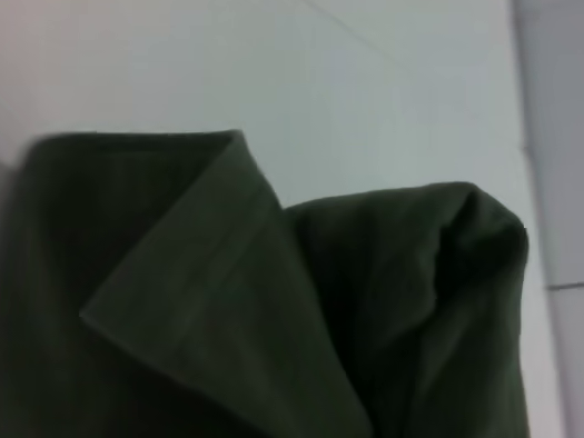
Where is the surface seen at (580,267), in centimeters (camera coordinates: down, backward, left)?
(5.8, -82.8, -34.2)

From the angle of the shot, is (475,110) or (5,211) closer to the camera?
(5,211)

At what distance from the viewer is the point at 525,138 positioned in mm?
883

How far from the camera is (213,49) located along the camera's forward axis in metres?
0.397

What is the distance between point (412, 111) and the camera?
0.626 m

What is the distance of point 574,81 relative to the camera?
85.5cm

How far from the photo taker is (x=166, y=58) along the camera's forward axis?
361mm

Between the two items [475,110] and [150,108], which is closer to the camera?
[150,108]

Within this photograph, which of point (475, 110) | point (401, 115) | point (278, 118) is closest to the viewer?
point (278, 118)

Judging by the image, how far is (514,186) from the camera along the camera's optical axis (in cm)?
85.6

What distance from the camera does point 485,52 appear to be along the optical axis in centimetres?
84.9

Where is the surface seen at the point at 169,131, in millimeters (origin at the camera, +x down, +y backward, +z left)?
(-46, -354, 64)

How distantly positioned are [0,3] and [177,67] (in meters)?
0.104

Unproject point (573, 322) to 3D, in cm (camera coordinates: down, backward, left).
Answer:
(12.4, -82.6, -33.3)

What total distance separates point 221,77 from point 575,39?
62.0 cm

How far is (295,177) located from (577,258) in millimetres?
517

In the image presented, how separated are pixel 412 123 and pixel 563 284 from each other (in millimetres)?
348

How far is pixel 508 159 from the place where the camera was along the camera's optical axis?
85.8cm

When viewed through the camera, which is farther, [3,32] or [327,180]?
[327,180]

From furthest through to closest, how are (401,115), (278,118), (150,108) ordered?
(401,115) > (278,118) > (150,108)

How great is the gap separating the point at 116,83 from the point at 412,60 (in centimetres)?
38.6

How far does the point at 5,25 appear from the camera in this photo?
283mm

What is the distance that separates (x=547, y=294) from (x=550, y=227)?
0.269 ft
